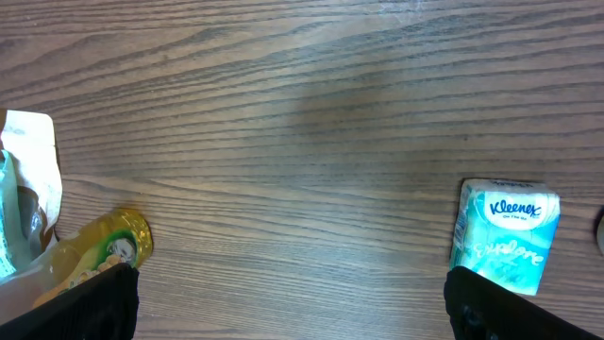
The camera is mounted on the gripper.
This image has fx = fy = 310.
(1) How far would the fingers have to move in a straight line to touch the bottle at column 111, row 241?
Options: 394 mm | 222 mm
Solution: 222 mm
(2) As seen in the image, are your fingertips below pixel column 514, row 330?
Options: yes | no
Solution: no
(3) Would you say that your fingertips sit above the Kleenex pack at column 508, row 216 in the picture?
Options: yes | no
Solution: no
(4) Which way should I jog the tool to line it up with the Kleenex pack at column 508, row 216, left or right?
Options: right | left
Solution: right
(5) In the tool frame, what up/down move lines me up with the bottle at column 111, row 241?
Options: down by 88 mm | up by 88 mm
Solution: down by 88 mm
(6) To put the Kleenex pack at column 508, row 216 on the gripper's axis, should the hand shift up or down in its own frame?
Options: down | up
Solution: down
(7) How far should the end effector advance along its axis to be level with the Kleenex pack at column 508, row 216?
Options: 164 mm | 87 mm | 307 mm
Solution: 87 mm
